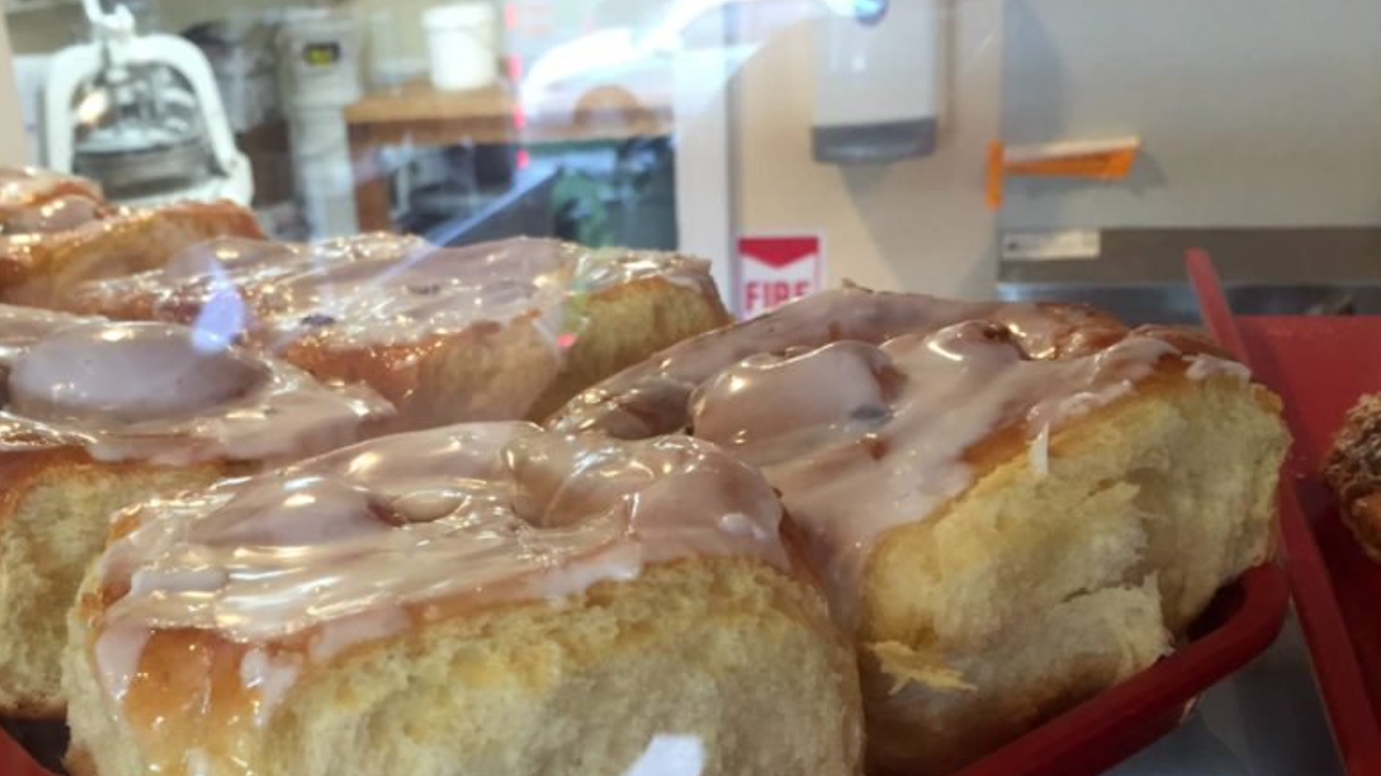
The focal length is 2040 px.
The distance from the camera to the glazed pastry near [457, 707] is 11.1 in.
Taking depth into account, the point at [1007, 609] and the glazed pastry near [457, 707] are 3.6 in apart.
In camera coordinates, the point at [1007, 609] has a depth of 12.3 in.
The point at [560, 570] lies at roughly 11.2 in from the camera.
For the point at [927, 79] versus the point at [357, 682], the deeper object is the point at [927, 79].
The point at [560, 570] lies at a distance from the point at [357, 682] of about 1.3 in.
